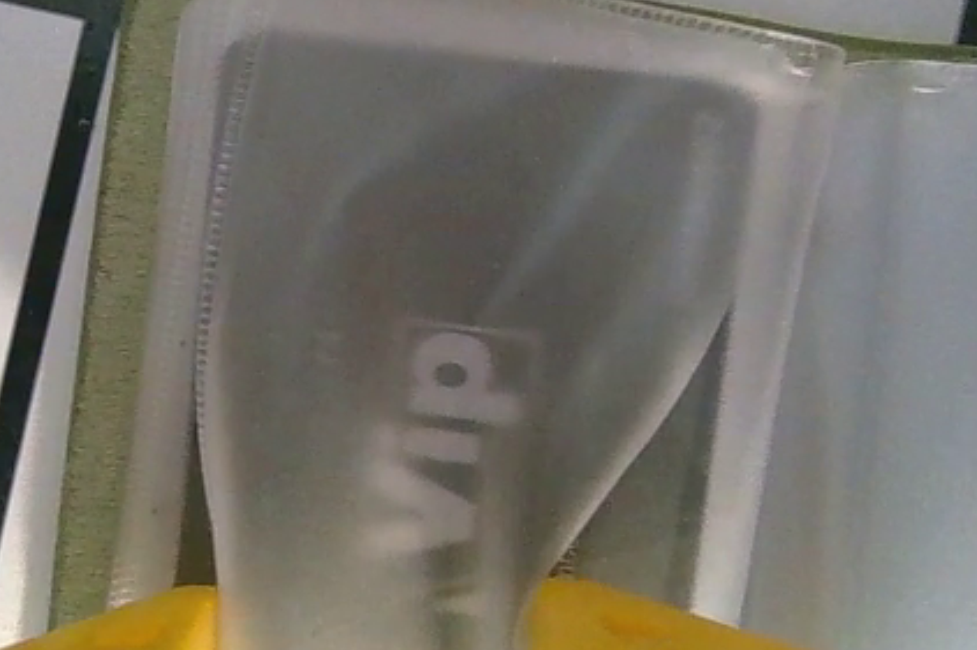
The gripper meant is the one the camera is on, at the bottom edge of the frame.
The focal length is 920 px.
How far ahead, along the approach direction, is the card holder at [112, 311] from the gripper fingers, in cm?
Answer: 2.4 centimetres
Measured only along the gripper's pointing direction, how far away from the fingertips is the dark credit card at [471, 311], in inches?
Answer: 0.5 inches
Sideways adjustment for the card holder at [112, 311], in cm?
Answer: Left 3.0 centimetres
